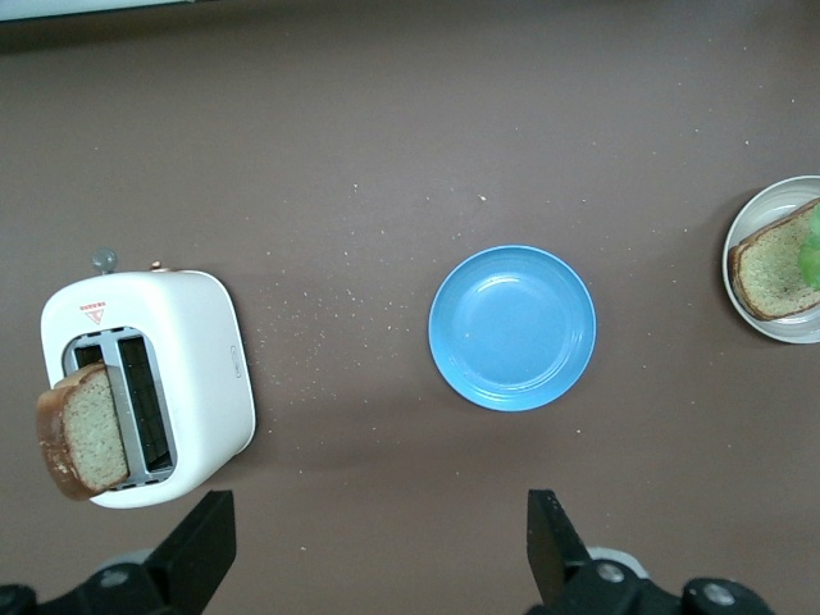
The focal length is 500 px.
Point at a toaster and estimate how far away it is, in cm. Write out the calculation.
Location: (160, 326)
Endpoints: (123, 272), (179, 494)
Apparent span = √((179 - 123)² + (494 - 272)²) = 229 px
Actual span ≈ 21.4 cm
Depth = focal length × actual span / apparent span = 500 × 21.4 / 229 = 46.7 cm
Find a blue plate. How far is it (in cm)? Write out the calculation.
Location: (514, 313)
Endpoints: (429, 328), (595, 328)
Apparent span = 595 - 429 = 166 px
Actual span ≈ 19.6 cm
Depth = focal length × actual span / apparent span = 500 × 19.6 / 166 = 59.0 cm
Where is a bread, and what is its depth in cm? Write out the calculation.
Location: (78, 423)
Endpoints: (66, 378), (94, 495)
Apparent span = √((94 - 66)² + (495 - 378)²) = 120 px
Actual span ≈ 10.2 cm
Depth = focal length × actual span / apparent span = 500 × 10.2 / 120 = 42.5 cm
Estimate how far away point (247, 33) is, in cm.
59.1
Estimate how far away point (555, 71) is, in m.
0.59
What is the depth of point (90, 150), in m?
0.60
